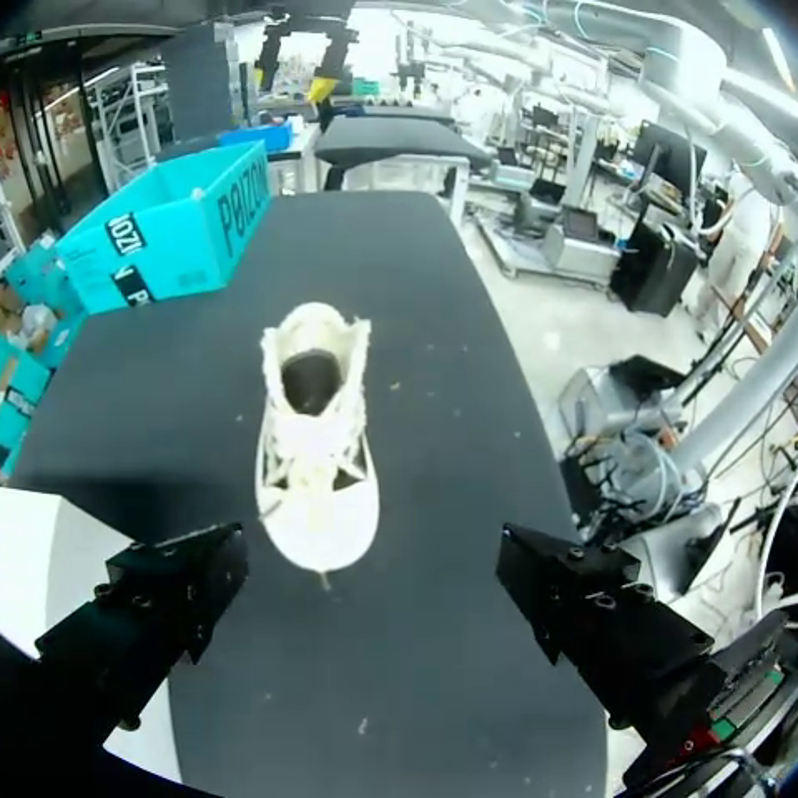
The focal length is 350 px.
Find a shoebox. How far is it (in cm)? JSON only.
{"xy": [170, 236], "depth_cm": 38.0}
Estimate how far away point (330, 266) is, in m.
0.505
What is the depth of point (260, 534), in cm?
27.3
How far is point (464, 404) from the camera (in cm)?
36.2
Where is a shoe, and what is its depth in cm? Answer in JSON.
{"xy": [318, 489], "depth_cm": 23.6}
